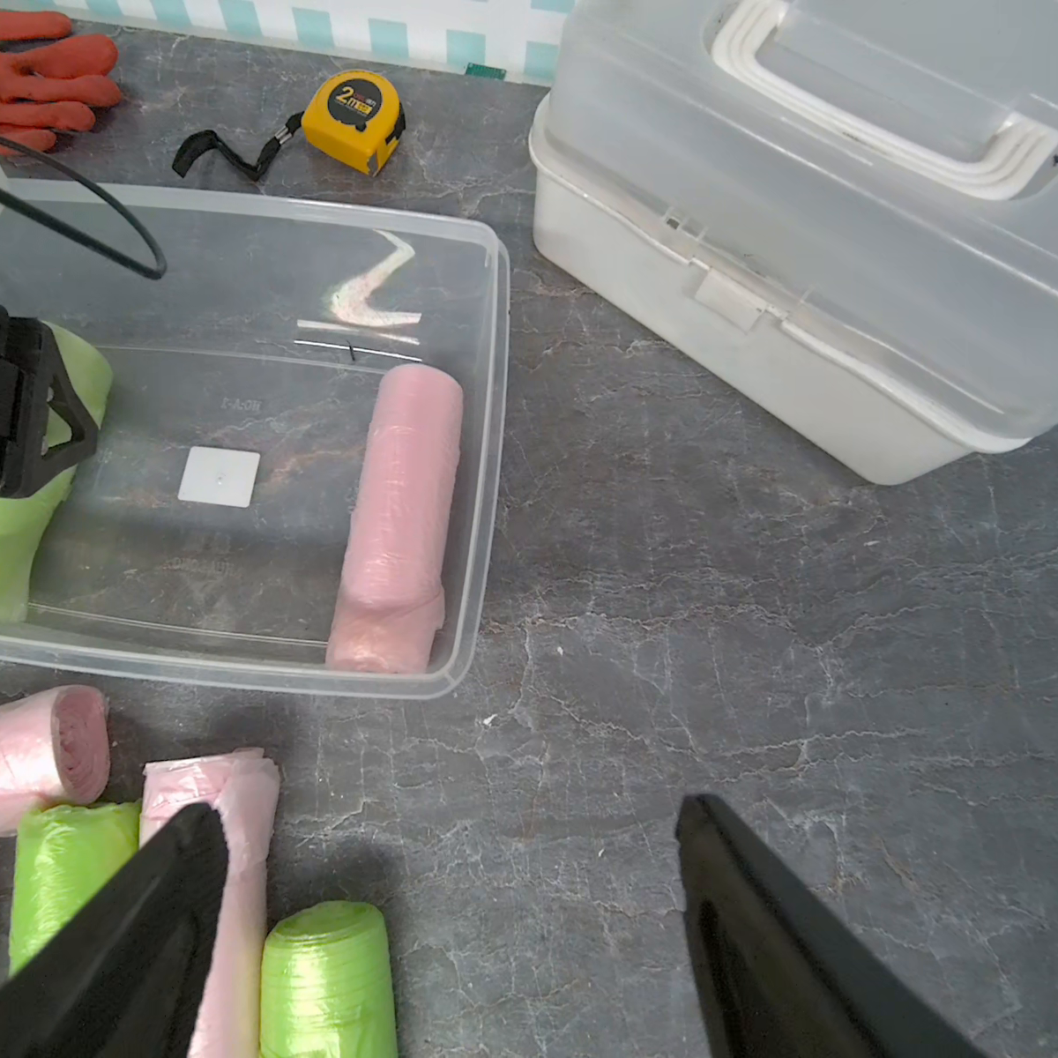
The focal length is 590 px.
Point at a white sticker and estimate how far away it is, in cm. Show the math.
Pixel: (217, 473)
Endpoints: (183, 472), (256, 481)
Span in pixels = sqrt((256 - 183)^2 + (481 - 472)^2) = 74 px
Physical span: about 4.2 cm
Depth = focal length * physical span / span in pixels = 590 * 4.2 / 74 = 33.5 cm
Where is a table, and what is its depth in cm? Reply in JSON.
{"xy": [803, 685], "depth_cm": 29.5}
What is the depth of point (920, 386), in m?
0.260
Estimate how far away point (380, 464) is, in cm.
29.2
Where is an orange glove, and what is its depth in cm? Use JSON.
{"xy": [23, 72], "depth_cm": 42.1}
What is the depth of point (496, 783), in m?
0.284
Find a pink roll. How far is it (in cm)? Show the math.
Pixel: (398, 513)
Endpoints: (352, 512), (448, 529)
Span in pixels = sqrt((448 - 352)^2 + (529 - 512)^2) = 97 px
Physical span: about 4.9 cm
Depth = focal length * physical span / span in pixels = 590 * 4.9 / 97 = 29.8 cm
